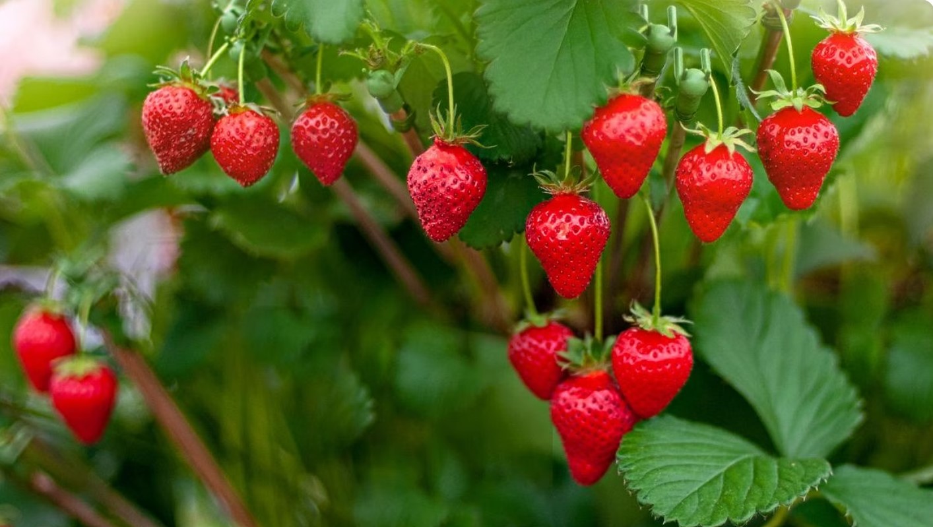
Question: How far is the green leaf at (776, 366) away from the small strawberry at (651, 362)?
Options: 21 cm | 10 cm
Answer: 10 cm

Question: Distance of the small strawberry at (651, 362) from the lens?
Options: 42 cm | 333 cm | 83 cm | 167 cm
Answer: 42 cm

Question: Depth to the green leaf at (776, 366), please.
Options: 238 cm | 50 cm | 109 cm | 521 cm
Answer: 50 cm

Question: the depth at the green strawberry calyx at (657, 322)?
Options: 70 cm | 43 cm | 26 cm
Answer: 43 cm

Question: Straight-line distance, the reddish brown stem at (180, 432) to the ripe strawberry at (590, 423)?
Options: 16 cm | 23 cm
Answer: 23 cm

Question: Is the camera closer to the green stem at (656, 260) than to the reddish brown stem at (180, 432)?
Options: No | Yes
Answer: Yes

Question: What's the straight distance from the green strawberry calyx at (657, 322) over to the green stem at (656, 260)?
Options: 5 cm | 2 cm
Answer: 2 cm

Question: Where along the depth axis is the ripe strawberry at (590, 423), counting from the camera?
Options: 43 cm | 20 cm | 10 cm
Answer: 43 cm

